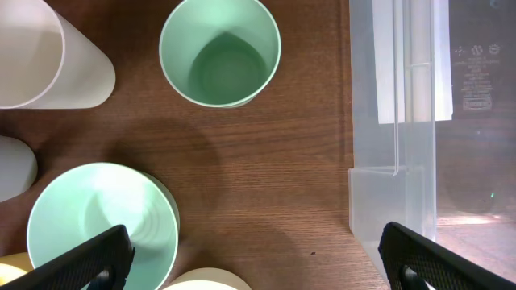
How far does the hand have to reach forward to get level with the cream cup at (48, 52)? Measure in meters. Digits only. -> 0.172
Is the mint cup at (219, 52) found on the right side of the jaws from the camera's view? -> no
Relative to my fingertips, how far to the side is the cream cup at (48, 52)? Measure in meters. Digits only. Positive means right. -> -0.186
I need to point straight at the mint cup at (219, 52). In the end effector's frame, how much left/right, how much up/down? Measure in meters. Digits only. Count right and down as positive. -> -0.036, -0.043
